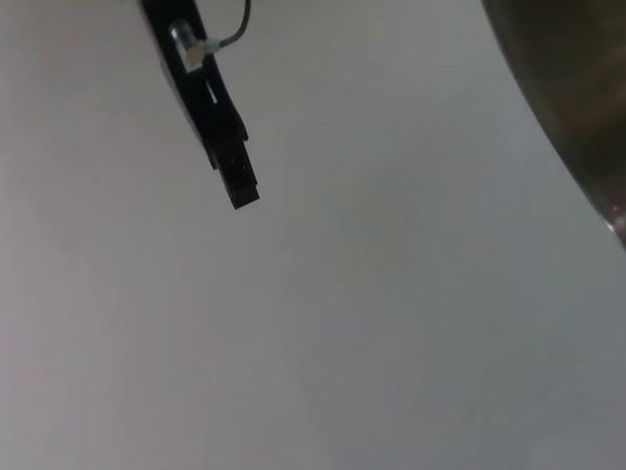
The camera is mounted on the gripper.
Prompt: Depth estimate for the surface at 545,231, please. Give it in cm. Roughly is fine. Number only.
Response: 39

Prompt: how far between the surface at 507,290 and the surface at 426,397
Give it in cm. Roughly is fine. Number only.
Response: 8

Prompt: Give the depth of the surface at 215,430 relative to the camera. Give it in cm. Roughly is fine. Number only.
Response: 39

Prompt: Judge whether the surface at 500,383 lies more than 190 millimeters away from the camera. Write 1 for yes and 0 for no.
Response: 1

